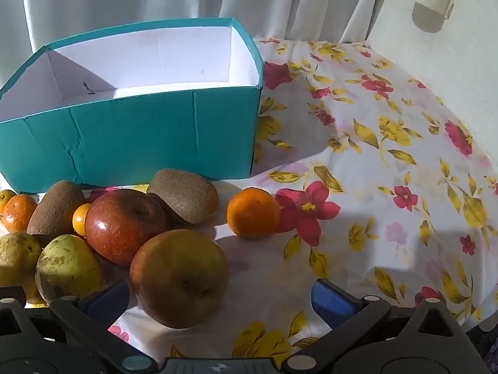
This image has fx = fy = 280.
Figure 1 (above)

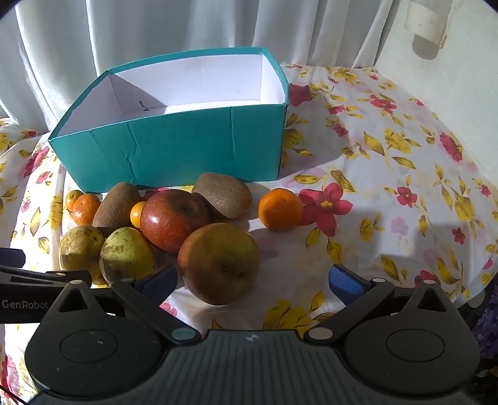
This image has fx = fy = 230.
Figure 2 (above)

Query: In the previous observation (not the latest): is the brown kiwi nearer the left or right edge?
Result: Left
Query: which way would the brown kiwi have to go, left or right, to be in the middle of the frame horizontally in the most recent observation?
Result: Right
